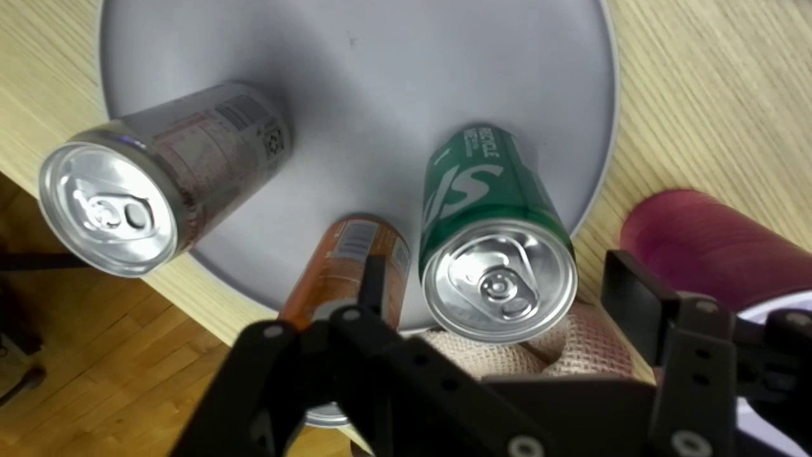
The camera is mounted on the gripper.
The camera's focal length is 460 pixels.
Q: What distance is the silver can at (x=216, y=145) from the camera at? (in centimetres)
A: 19 cm
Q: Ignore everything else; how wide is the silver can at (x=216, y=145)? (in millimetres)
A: 52 mm
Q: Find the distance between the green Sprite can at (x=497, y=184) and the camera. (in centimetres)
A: 17 cm
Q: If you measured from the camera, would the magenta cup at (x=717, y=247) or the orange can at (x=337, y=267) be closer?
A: the magenta cup
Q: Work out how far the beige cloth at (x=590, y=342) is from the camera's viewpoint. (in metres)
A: 0.24 m
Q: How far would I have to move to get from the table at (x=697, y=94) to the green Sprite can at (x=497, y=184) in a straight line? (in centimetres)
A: 13 cm
